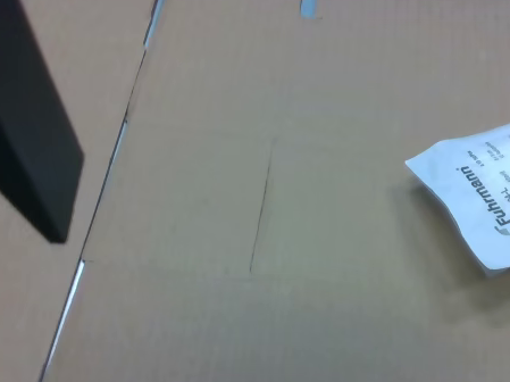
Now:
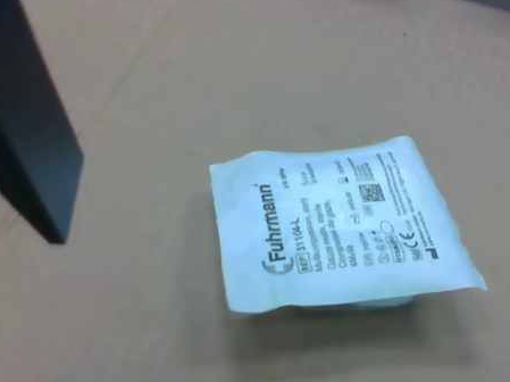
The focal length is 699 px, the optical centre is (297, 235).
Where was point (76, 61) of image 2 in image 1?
[246, 97]
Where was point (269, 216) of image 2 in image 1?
[481, 191]
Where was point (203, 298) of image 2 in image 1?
[435, 268]
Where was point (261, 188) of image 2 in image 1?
[462, 170]
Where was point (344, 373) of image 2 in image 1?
out of view
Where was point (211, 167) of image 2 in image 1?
[407, 162]
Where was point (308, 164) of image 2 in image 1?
[487, 143]
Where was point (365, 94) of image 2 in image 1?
[486, 75]
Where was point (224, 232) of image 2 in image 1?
[452, 211]
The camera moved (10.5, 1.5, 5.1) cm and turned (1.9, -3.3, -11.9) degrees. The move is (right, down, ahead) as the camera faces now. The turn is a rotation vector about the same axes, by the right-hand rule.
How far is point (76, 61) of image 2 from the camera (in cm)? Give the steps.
Same point in image 1: (246, 97)
Lens distortion: small
Corrected for the turn = (246, 97) rotated by (-1.9, 3.3, 11.9) degrees = (313, 118)
Shift in x = 313 − 76 = 237 px
Pixels from centre = 313 − 297 = 16 px
Depth = (focal length × move right − pixels from centre × move ahead) ÷ shift = (699 × 10.5 − 16 × 5.1) ÷ 237 = (7339.5 − 81.6) ÷ 237 = 7257.9 ÷ 237 = 30.6 cm
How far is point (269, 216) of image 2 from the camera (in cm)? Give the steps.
Same point in image 1: (481, 191)
Lens distortion: small
Corrected for the turn = (481, 191) rotated by (-1.9, 3.3, 11.9) degrees = (527, 257)
Shift in x = 527 − 269 = 258 px
Pixels from centre = 527 − 297 = 230 px
Depth = (focal length × move right − pixels from centre × move ahead) ÷ shift = (699 × 10.5 − 230 × 5.1) ÷ 258 = (7339.5 − 1173) ÷ 258 = 6166.5 ÷ 258 = 23.9 cm
